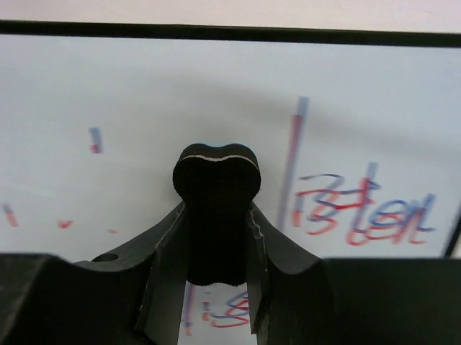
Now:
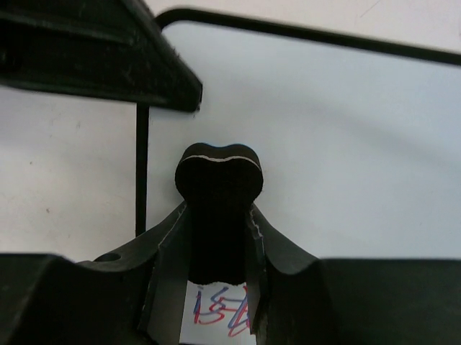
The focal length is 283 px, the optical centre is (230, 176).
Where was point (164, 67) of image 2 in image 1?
moved
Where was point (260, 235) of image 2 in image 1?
on the gripper
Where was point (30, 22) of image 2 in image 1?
moved
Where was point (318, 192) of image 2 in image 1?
hidden
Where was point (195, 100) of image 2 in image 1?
moved
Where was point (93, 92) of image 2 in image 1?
moved
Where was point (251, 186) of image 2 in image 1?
moved
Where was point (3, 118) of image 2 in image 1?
out of view
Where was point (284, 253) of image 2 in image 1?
on the gripper
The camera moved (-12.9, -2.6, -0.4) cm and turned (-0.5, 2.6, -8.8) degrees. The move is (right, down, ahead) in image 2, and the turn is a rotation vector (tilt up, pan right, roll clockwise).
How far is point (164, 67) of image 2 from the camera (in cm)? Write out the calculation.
In image 1: it moved, so can't triangulate
Depth ~ 11.6 cm
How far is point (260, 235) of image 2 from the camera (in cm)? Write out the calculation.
In image 1: it moves with the camera, so can't triangulate
Depth ~ 9.7 cm
